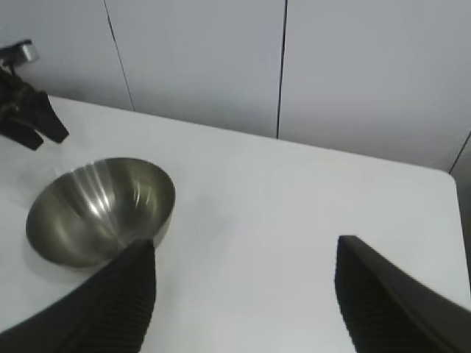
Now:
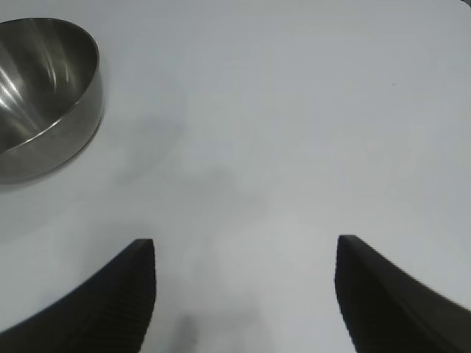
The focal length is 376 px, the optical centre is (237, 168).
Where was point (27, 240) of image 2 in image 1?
hidden
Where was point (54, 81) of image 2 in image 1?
[137, 200]
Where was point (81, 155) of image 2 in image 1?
hidden
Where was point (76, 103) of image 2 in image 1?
[157, 232]
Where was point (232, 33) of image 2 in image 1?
[269, 178]
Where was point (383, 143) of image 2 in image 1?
hidden
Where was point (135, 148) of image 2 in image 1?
[185, 263]
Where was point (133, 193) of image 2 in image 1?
[180, 301]
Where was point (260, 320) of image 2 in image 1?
out of view
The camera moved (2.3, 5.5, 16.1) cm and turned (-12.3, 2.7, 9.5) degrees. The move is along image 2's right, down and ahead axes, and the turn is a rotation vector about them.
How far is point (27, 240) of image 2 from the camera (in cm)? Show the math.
Match in image 1: hidden, so can't triangulate
Depth ≈ 35.3 cm
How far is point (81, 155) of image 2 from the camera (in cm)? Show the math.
Match in image 1: hidden, so can't triangulate
Depth ≈ 41.5 cm
